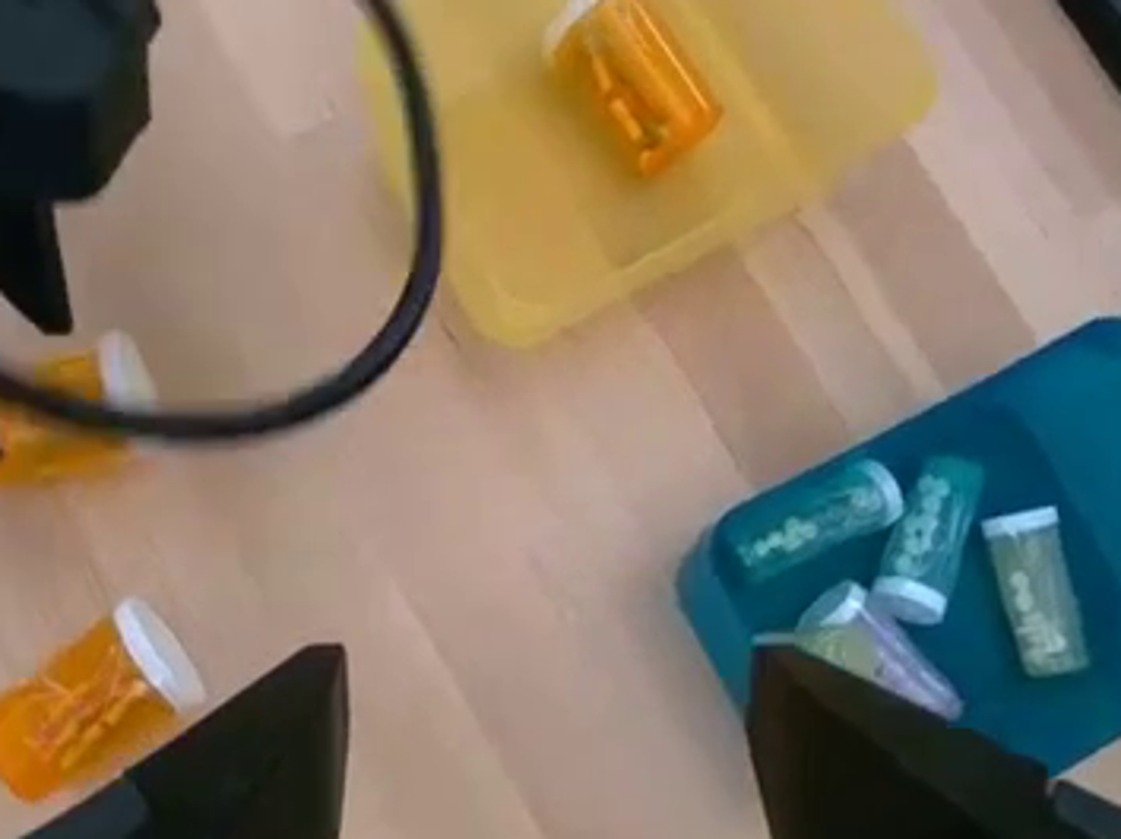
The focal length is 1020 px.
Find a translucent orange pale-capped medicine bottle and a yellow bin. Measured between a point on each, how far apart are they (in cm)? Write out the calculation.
Translucent orange pale-capped medicine bottle: at (619, 58), depth ≈ 40.6 cm
Yellow bin: at (571, 226), depth ≈ 42.1 cm
Gap across the image ≈ 6.6 cm
Depth gap = 42.1 - 40.6 = 1.5 cm
Distance = √(gap across the image² + depth gap²) = √(6.6² + 1.5²) = 6.8 cm
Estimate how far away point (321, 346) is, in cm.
40.5
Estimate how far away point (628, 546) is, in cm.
40.3
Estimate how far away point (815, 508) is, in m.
0.387
